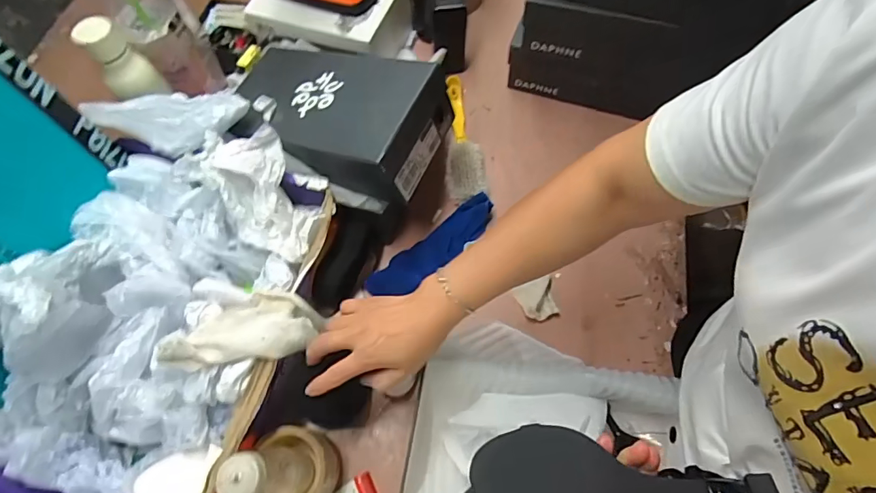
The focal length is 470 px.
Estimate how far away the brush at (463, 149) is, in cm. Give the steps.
Edges: (451, 75), (468, 199)
Physical size parallel to the image plane ≈ 19.9 cm
Size in pixels = √((468 - 451)² + (199 - 75)²) = 125 px
Distance = focal length · physical size / size in pixels = 470 · 19.9 / 125 = 74.8 cm
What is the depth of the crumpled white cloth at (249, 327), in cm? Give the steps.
Edges: (156, 347), (324, 322)
Physical size parallel to the image plane ≈ 18.2 cm
Size in pixels = √((324 - 156)² + (347 - 322)²) = 170 px
Distance = focal length · physical size / size in pixels = 470 · 18.2 / 170 = 50.3 cm
